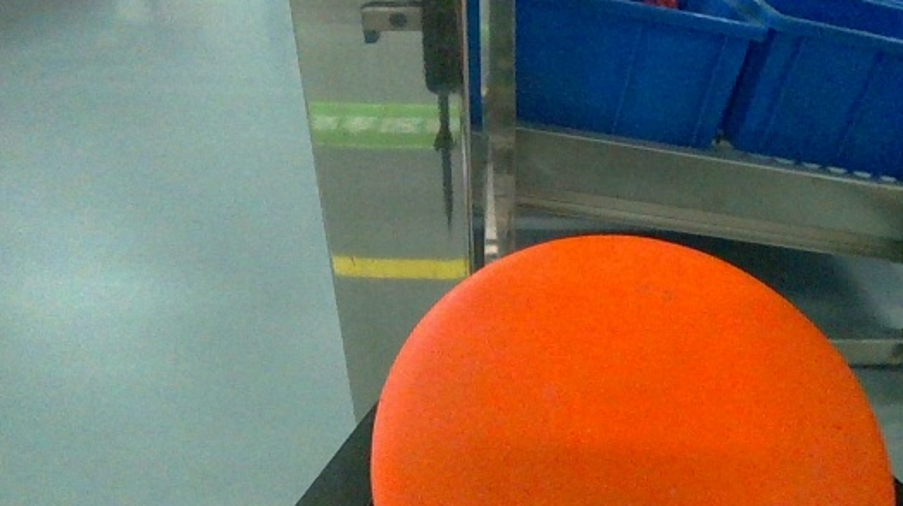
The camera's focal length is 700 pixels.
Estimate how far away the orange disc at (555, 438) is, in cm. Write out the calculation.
Physical size ≈ 4.9 cm
Edges: (374, 438), (881, 438)
Size in the image = 881 - 374 = 507 px
Distance = focal length × physical size / size in the image = 700 × 4.9 / 507 = 6.8 cm
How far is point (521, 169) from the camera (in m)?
0.830
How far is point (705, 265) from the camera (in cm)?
7.2
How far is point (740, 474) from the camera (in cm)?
6.2
